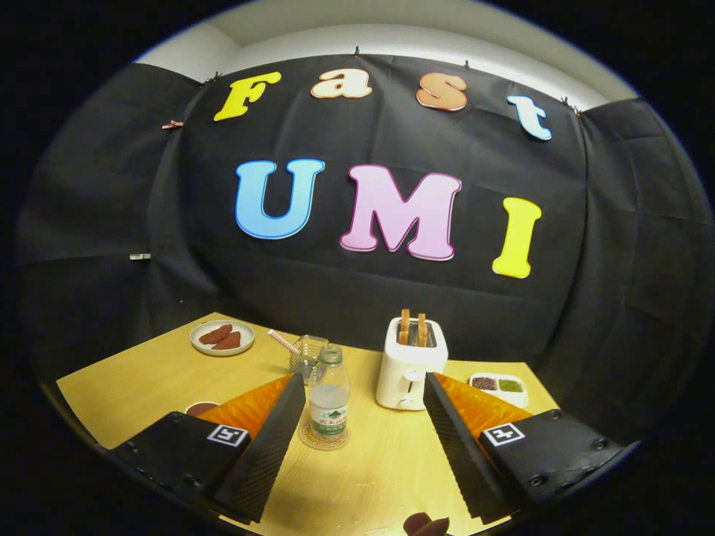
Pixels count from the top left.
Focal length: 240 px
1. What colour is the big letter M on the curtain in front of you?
The letter M is light purple-pink.
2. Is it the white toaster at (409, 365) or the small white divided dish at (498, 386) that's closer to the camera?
The white toaster.
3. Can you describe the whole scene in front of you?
I see a light wooden table holding a toaster with bread in it, a bottle on a coaster, a plate of reddish-brown items and a small divided dish. Behind it hangs a dark curtain with colourful letters spelling "Fast UMI". Two gripper fingers with orange parts and square markers reach in from the lower part of the view.
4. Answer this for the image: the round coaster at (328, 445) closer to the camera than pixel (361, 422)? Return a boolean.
True
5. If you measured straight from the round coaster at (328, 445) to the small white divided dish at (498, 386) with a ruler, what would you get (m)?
0.449 m.
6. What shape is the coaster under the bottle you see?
The coaster is round.
